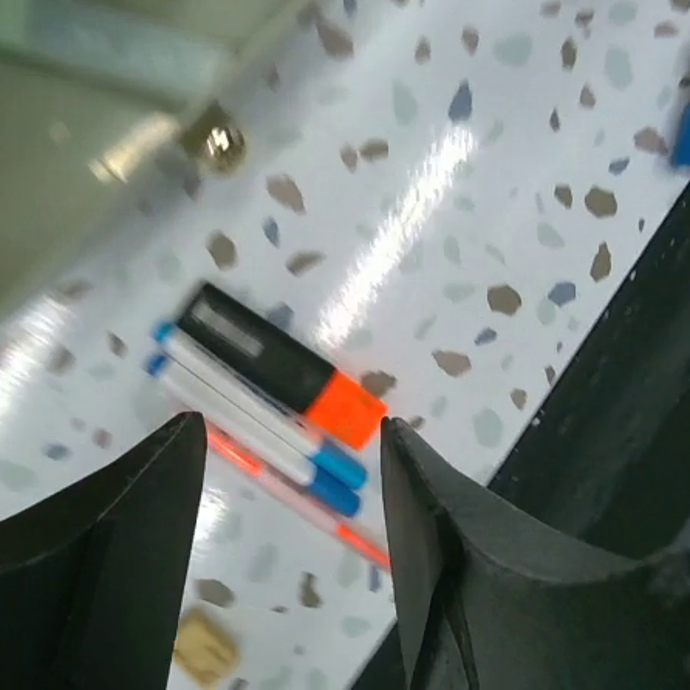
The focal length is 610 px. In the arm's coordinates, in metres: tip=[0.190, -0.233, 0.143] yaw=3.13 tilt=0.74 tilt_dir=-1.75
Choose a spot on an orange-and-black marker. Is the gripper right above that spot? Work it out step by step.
Orange-and-black marker: pixel (268, 358)
Spot straight below the gripper: (259, 346)
Error right in the image ≈ 0.004 m
Error up in the image ≈ -0.006 m
Image right, in the arm's axes = (cos(yaw), sin(yaw)) = (cos(3.13), sin(3.13)) = (-1.000, 0.012)
Image up, in the arm's axes = (-sin(yaw), cos(yaw)) = (-0.012, -1.000)
Move = error right · image right + error up · image up = 0.004 · (-1.000, 0.012) + (-0.006) · (-0.012, -1.000) = (-0.004, 0.006) m
New position = tip + move = (0.190, -0.233) + (-0.004, 0.006) = (0.186, -0.227) m
Distance to move = √((-0.004)² + 0.006²) = 0.007 m
Lined up (within 0.02 m)? 0.007 < 0.02, so yes
